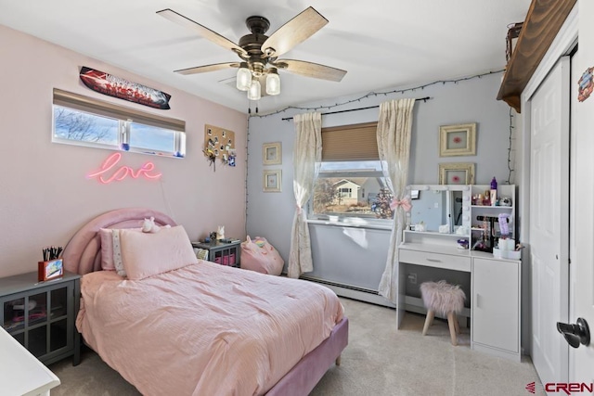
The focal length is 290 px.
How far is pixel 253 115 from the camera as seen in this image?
14.9 ft

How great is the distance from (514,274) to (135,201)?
3.67 metres

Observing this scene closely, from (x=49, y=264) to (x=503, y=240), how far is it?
12.0 feet

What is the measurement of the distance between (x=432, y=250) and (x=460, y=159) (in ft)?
3.38

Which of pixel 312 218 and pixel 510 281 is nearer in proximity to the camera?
pixel 510 281

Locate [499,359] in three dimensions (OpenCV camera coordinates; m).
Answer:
(1.68, 1.34, 2.41)

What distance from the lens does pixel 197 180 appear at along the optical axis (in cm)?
380

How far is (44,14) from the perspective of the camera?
6.93 feet

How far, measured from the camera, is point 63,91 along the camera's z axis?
102 inches

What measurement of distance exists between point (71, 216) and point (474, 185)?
3.84 m

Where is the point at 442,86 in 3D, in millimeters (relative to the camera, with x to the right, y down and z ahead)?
(1572, -1206, 3150)

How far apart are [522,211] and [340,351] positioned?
6.33 feet

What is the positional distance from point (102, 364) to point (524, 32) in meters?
3.60

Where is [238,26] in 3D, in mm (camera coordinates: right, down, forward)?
(-450, -1312, 2225)

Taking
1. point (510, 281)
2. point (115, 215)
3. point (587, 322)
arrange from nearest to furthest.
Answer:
point (587, 322), point (510, 281), point (115, 215)

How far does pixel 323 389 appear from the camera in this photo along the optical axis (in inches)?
79.9

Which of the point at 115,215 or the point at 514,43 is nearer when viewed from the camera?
the point at 514,43

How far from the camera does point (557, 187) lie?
181 centimetres

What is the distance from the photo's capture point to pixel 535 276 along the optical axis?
7.43 feet

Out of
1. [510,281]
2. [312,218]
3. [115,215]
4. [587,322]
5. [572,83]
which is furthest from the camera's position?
[312,218]

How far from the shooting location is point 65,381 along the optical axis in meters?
2.07

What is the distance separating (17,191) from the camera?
2.35 meters
